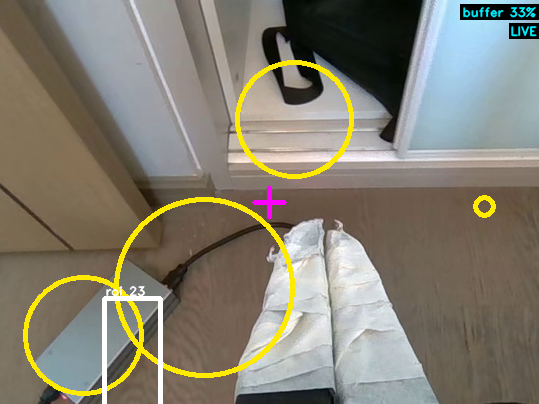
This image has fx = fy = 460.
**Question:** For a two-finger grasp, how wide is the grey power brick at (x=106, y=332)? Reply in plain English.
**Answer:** To fit around the grey power brick at (x=106, y=332), the fingers should spread 115 mm.

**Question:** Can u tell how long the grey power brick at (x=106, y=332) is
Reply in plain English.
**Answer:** Lengthwise, the grey power brick at (x=106, y=332) comes in at around 221 mm.

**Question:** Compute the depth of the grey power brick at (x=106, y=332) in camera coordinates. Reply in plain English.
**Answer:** Along the camera's viewing axis, the grey power brick at (x=106, y=332) is 716 mm out.

